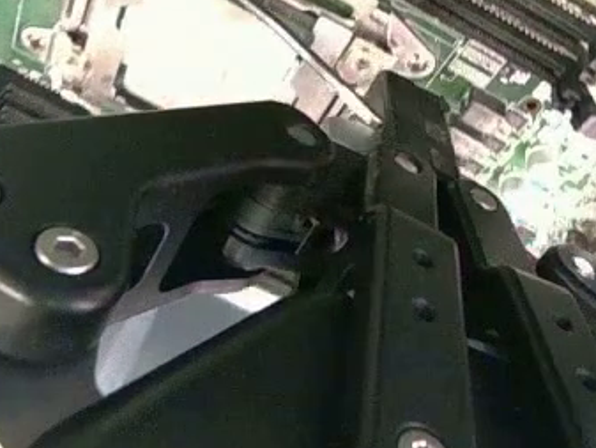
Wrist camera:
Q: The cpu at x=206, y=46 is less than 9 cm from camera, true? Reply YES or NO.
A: NO
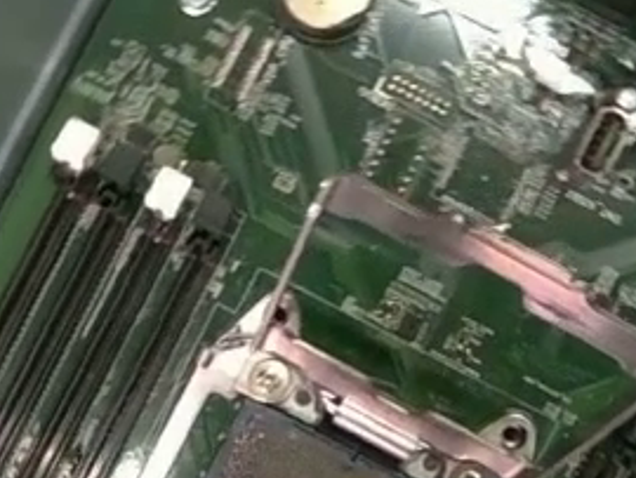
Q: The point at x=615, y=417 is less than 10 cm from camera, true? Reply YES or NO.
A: NO
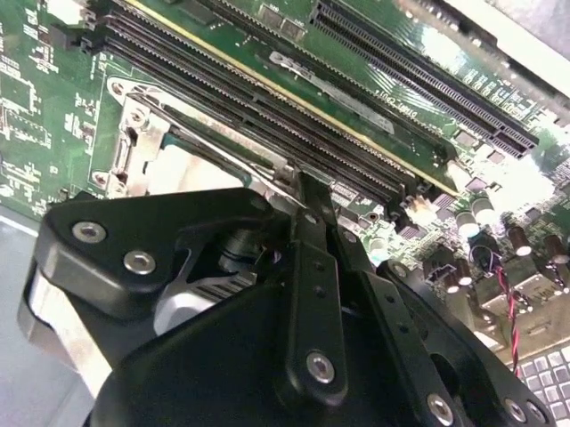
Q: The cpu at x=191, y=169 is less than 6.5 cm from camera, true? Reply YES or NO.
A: NO
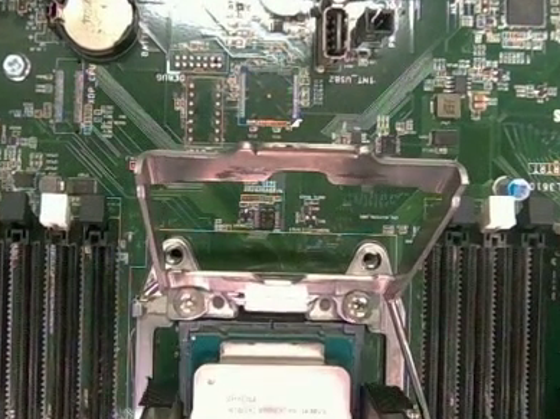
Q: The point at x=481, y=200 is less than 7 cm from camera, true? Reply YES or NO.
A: NO
